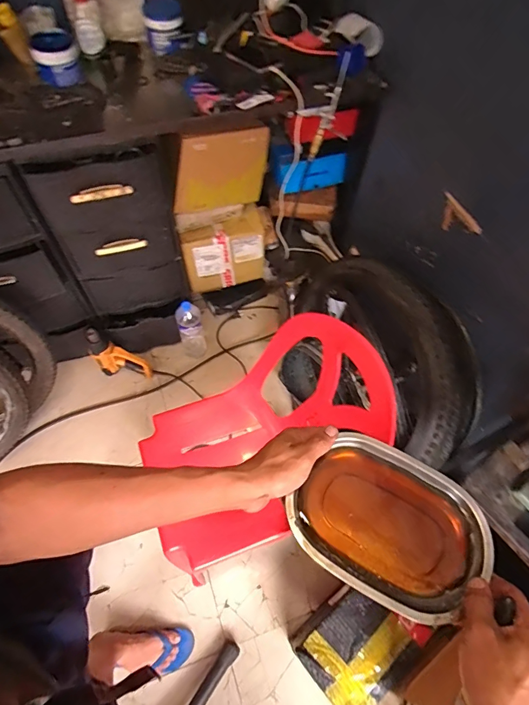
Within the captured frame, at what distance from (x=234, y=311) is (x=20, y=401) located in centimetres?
82.4

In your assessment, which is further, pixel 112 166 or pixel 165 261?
pixel 165 261

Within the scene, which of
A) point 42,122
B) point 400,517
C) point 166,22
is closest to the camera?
point 400,517

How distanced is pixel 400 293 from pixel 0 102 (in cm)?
107.5

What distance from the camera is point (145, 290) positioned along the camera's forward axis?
1.397 metres

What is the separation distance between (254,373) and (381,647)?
74.0 cm

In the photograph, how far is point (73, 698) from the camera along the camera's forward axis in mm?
415

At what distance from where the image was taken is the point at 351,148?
1287 mm

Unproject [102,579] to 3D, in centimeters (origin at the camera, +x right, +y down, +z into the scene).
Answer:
(-48.5, 68.0, 124.9)

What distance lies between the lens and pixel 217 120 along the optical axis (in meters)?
1.026

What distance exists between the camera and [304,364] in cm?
153.3

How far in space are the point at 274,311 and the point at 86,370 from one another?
2.465ft

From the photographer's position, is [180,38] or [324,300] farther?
[324,300]

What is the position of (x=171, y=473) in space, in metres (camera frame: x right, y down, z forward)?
(-0.094, 0.124, 0.425)

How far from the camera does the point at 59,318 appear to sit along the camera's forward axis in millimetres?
1378

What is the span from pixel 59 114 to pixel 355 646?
4.813ft

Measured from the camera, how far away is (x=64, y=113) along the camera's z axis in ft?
3.232

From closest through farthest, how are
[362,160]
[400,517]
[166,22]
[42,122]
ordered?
[400,517] → [42,122] → [166,22] → [362,160]

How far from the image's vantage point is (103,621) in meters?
1.190

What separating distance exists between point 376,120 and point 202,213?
56.9 centimetres

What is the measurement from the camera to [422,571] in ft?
1.484

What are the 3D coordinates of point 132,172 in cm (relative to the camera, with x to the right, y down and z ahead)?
(-32.4, -44.2, 102.4)
